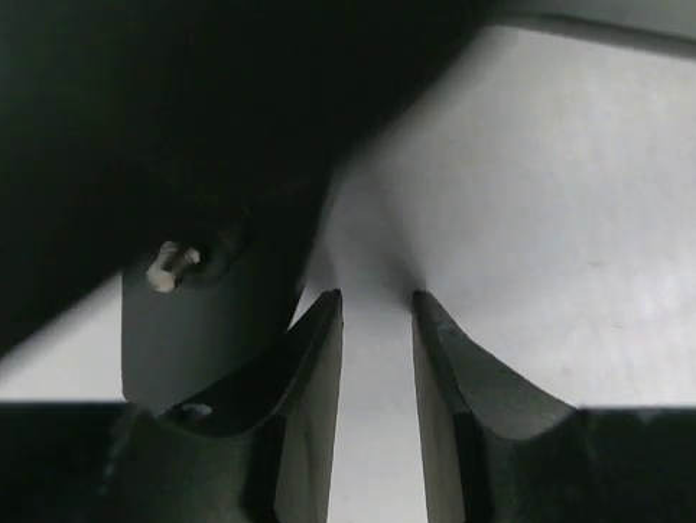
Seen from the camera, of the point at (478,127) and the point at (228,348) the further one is the point at (228,348).
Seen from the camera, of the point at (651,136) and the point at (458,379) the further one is the point at (651,136).
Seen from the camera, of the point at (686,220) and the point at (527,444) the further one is the point at (686,220).
